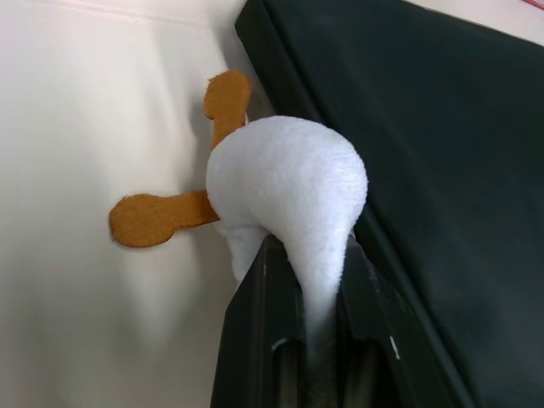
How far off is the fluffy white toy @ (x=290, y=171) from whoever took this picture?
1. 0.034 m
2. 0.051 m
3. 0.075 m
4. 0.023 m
3
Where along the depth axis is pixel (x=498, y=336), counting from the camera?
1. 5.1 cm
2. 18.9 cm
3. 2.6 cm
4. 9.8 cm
4
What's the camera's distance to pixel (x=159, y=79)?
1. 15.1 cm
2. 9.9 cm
1
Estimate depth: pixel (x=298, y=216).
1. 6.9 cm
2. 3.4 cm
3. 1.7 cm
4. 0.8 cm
1
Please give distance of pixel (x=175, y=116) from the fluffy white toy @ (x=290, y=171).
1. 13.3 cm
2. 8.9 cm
2
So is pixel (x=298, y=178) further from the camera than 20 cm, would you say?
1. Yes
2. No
2
